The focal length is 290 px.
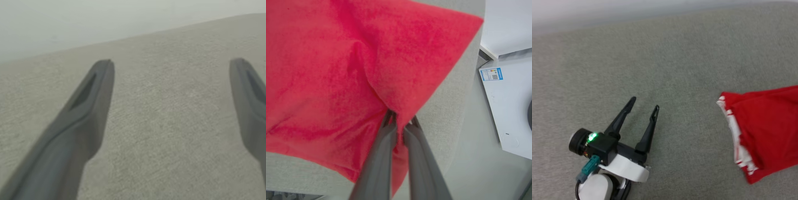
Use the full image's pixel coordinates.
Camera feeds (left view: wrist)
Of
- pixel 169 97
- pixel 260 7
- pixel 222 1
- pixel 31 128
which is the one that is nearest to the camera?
pixel 31 128

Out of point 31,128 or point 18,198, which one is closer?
point 18,198

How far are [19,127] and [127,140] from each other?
0.093 meters

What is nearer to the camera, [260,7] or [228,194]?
[228,194]

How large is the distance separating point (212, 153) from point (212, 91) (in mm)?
91

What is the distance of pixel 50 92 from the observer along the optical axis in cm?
31.8

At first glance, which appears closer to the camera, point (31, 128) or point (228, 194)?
point (228, 194)

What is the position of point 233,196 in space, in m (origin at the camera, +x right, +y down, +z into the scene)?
(0.073, 0.070, 0.217)

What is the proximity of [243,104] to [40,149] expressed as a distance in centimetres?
5.5

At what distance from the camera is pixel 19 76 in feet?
1.134

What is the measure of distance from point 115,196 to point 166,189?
3.6cm

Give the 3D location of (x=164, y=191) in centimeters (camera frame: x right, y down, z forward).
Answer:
(2.3, 6.4, 22.1)

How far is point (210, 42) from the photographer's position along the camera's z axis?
424mm

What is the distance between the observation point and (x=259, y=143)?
0.077 m

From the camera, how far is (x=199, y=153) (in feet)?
0.814

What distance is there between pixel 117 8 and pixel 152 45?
0.211 meters

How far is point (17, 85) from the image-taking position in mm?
330

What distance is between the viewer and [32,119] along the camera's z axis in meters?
0.282

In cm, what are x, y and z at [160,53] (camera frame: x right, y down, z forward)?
(3.7, -6.3, 39.5)

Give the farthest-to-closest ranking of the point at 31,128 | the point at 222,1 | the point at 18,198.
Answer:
the point at 222,1 → the point at 31,128 → the point at 18,198

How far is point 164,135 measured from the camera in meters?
0.264

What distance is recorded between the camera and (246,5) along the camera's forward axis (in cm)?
77.5

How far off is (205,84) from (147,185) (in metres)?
0.147
